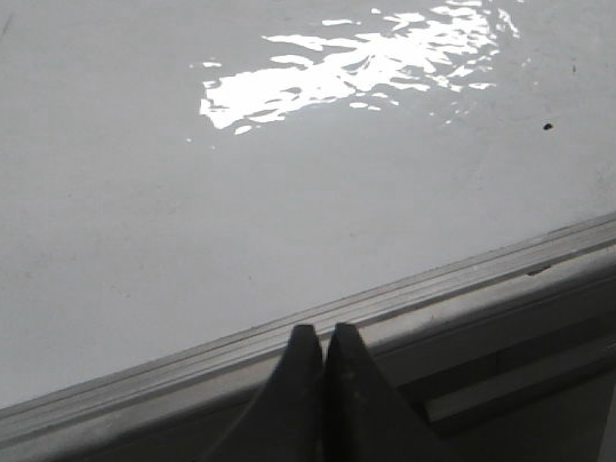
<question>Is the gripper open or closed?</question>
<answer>It looks closed.</answer>
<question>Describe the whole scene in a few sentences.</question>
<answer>A pale, mostly bare surface fills most of the view, with bright glare near the top and a small dark speck towards the right. A grey ridged metal-looking edge runs diagonally along its near side. Below that it is darker, and a black pointed shape, probably part of the gripper, sticks up from the bottom of the frame.</answer>
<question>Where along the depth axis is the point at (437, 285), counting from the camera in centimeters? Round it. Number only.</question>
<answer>19</answer>
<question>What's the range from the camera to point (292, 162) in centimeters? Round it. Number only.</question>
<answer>19</answer>
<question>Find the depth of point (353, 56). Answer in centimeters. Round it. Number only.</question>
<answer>20</answer>
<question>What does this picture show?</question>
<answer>It shows a shiny, nearly empty pale surface with a grey edge, seen from above a dark gripper.</answer>
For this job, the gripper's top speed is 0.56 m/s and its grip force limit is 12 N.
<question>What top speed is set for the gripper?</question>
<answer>0.56 m/s</answer>
